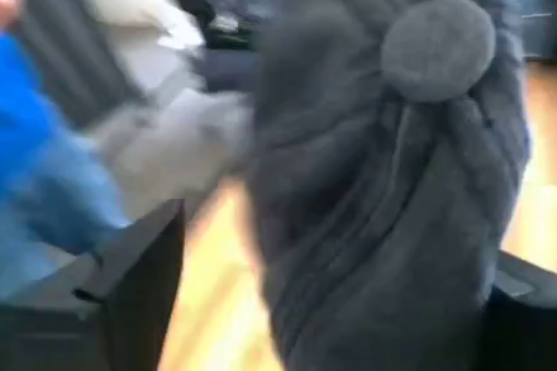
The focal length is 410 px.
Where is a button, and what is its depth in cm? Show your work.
Pixel: (439, 42)
Edges: (402, 17), (477, 82)
Apparent size = √((477 − 402)² + (82 − 17)²) = 99 px
Real size ≈ 1.4 cm
Distance = focal length × real size ÷ apparent size = 410 × 1.4 ÷ 99 = 5.8 cm
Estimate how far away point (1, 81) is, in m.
0.656
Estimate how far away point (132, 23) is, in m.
3.444
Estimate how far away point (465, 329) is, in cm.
6.2
